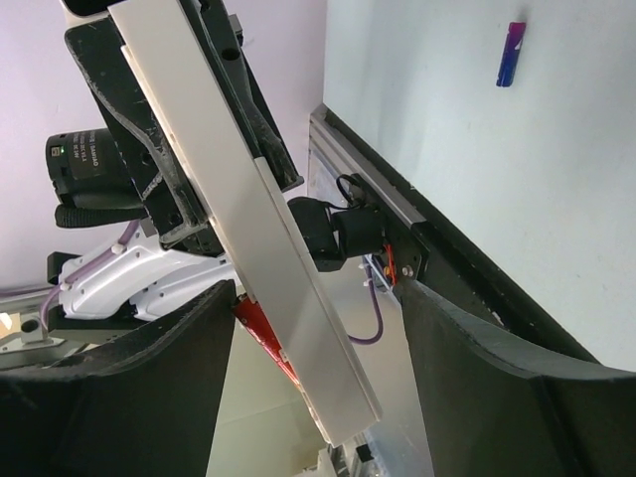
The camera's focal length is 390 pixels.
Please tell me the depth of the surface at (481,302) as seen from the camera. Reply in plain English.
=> The surface at (481,302) sits 36.5 centimetres from the camera.
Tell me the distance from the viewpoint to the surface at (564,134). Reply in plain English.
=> The camera is separated from the surface at (564,134) by 25.6 centimetres.
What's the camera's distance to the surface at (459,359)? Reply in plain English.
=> Relative to the camera, the surface at (459,359) sits at a depth of 8.7 centimetres.
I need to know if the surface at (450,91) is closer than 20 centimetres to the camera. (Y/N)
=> N
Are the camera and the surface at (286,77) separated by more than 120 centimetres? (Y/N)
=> N
